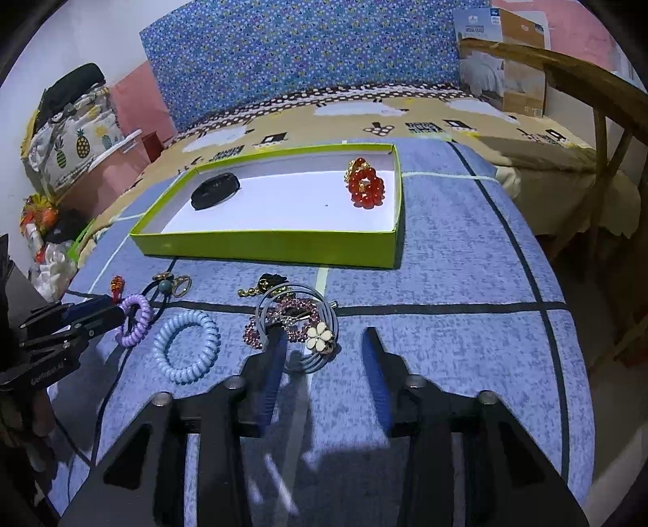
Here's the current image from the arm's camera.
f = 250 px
> Is pixel column 200, row 91 in excess of 80 centimeters from the lens?
Yes.
> Can you see whether pixel column 203, row 315 or pixel column 177, row 268 is farther from the camera?
pixel column 177, row 268
> From the camera, how far is pixel column 288, row 440 (centimeters)? Number only.
10.4
> Tell me which of pixel column 244, row 119 and pixel column 468, row 232 sits nearer to the lens.
pixel column 468, row 232
